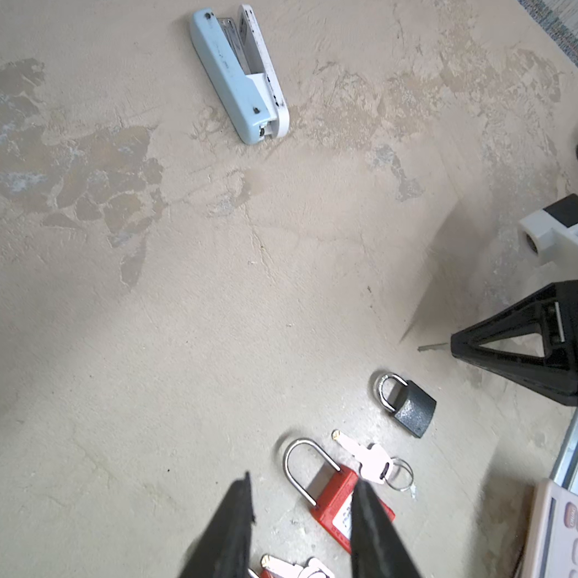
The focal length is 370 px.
From the fingertips, the distance to the small black padlock comes to 0.22 m.
The distance from the fingertips to the small key at (373,457) is 0.21 m.
